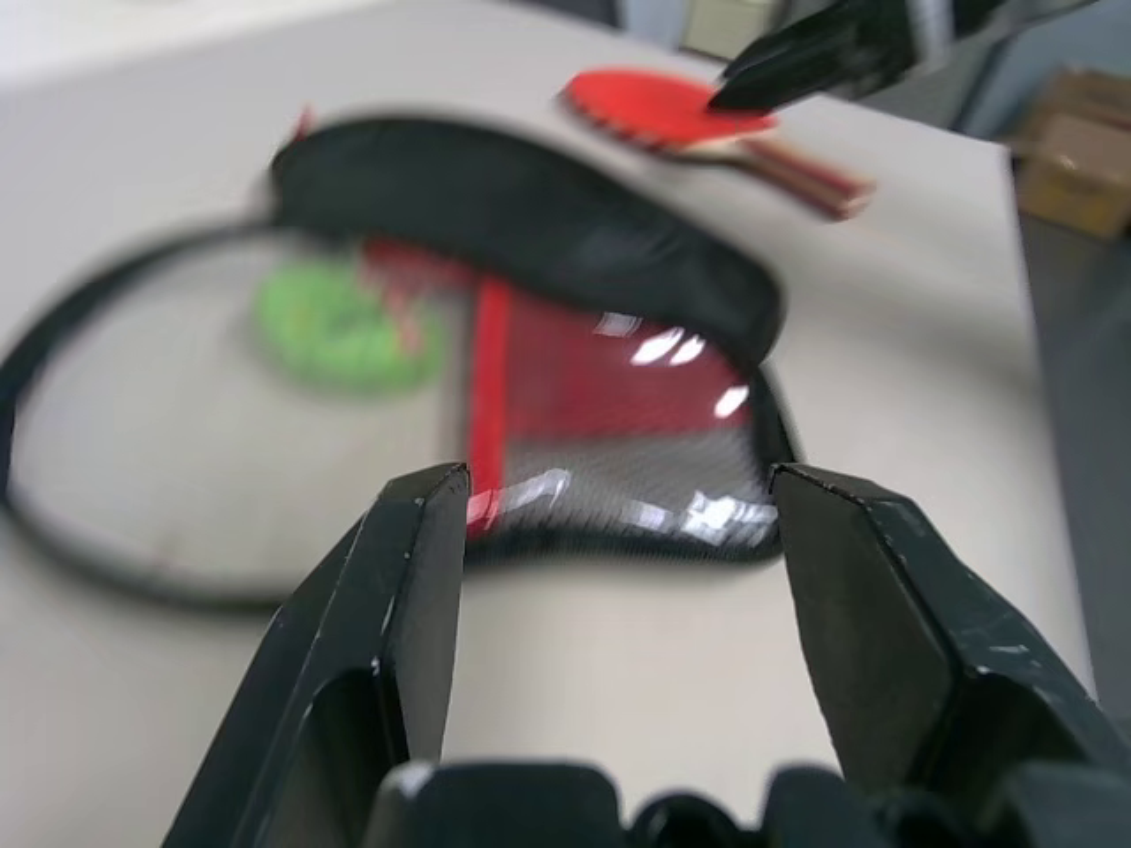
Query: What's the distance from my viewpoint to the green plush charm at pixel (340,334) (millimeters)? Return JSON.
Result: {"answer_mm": 249}
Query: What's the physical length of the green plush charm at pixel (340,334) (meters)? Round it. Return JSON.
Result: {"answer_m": 0.07}
